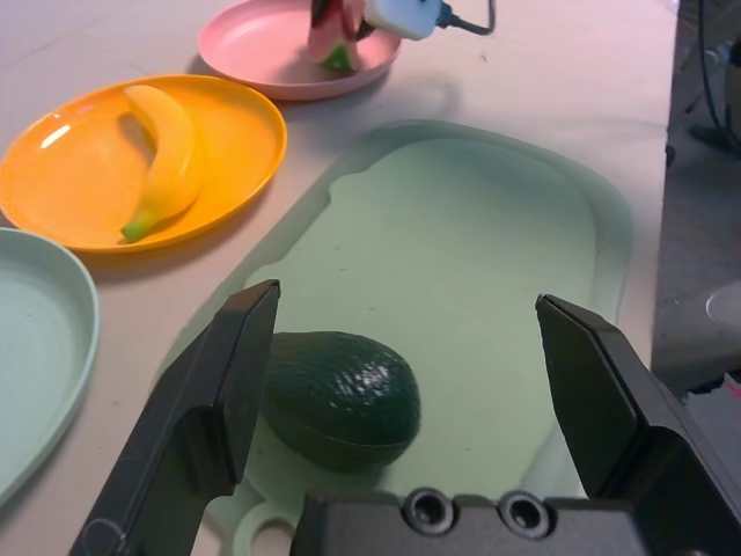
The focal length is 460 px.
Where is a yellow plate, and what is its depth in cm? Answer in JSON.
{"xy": [73, 173], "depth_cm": 34.7}
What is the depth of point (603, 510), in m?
0.060
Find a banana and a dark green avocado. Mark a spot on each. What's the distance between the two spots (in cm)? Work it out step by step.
Banana: at (176, 176), depth ≈ 31.8 cm
Dark green avocado: at (340, 402), depth ≈ 17.9 cm
Offset across the image ≈ 17.2 cm
Depth offset = 31.8 - 17.9 = 13.9 cm
Distance = √(offset across the image² + depth offset²) = √(17.2² + 13.9²) = 22.1 cm
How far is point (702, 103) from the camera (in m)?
1.591
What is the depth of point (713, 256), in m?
1.266
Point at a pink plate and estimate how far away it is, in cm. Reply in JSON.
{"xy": [252, 43], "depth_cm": 45.4}
